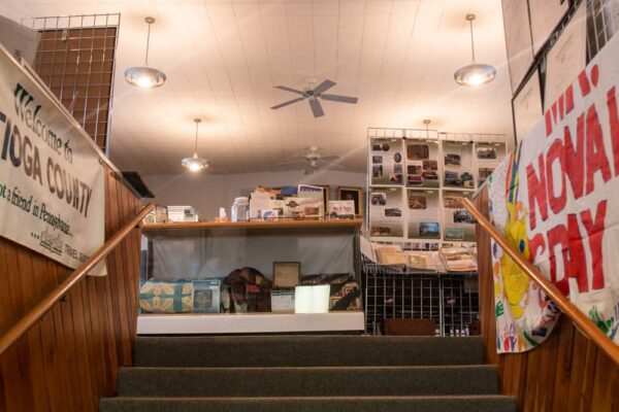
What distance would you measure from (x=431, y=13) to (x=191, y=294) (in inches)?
138

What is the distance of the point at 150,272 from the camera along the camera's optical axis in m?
4.82

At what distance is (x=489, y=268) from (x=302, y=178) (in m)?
8.39

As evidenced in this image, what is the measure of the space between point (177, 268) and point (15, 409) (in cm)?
279

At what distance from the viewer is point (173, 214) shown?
6.32m

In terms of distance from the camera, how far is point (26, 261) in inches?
87.3

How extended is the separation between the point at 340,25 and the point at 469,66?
1358mm

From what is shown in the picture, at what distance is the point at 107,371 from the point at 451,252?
3.58 metres

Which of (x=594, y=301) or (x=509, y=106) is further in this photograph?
(x=509, y=106)

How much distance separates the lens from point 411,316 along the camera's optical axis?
536cm

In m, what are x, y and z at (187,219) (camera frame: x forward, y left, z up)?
(6.23, 1.27, -0.14)

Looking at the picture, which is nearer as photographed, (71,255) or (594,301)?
(594,301)

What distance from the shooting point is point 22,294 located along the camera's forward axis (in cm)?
219

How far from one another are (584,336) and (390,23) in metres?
4.54

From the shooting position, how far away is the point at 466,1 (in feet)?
18.5

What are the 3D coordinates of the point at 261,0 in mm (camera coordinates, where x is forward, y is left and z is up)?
(5676, 454, 1949)

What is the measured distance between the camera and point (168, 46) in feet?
21.4

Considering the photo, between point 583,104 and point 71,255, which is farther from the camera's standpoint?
point 71,255

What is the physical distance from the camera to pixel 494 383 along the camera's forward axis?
10.1 feet

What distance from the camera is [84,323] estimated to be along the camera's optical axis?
2.77 meters

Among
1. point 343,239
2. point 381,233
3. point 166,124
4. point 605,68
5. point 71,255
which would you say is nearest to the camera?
point 605,68

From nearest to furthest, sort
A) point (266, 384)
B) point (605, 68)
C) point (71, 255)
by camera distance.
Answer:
1. point (605, 68)
2. point (71, 255)
3. point (266, 384)

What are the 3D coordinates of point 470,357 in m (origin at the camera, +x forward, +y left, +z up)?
(3.41, -0.92, -0.87)
